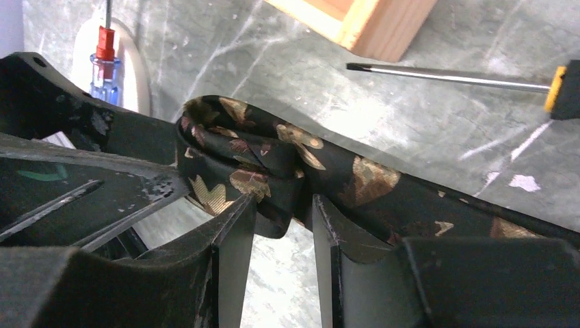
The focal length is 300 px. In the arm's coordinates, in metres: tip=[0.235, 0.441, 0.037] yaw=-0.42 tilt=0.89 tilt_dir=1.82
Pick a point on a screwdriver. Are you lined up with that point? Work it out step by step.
Screwdriver: pixel (562, 90)
Going straight down, the gripper lands at: (283, 199)
Error right in the image ≈ 0.099 m
Error up in the image ≈ 0.053 m
Image right, in the arm's axes = (cos(yaw), sin(yaw)) = (cos(-0.42), sin(-0.42)) = (0.913, -0.408)
Image up, in the arm's axes = (-sin(yaw), cos(yaw)) = (0.408, 0.913)
Move = error right × image right + error up × image up = 0.099 × (0.913, -0.408) + 0.053 × (0.408, 0.913) = (0.112, 0.008) m
Goal = tip + move = (0.235, 0.441) + (0.112, 0.008) = (0.347, 0.449) m
Distance to move = √(0.112² + 0.008²) = 0.112 m
Lined up (within 0.02 m)? 0.112 ≥ 0.02, so no
